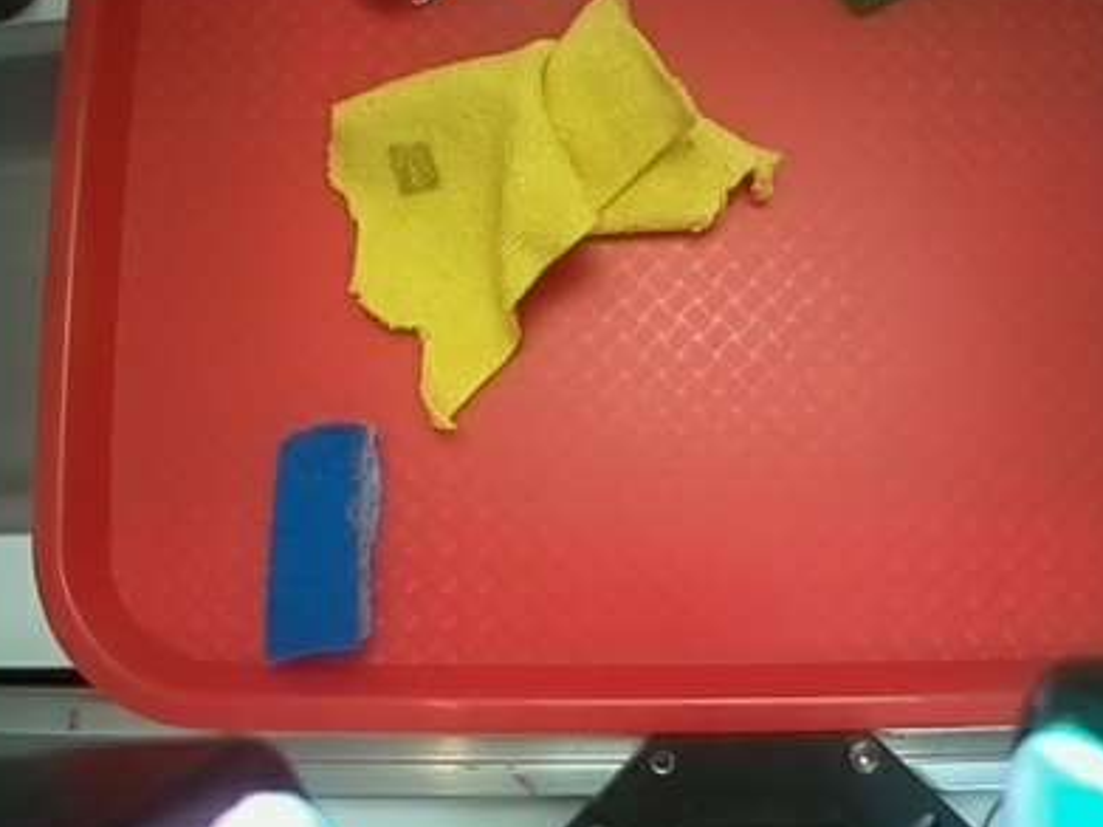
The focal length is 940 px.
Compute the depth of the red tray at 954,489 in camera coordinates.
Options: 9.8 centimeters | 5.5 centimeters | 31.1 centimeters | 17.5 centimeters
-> 31.1 centimeters
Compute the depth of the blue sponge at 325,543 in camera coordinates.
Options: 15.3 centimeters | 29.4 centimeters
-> 29.4 centimeters
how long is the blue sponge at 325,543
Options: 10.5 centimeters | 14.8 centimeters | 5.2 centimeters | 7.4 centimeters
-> 7.4 centimeters
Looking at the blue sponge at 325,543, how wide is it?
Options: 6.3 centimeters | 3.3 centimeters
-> 3.3 centimeters
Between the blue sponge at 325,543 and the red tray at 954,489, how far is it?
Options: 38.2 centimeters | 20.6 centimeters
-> 20.6 centimeters
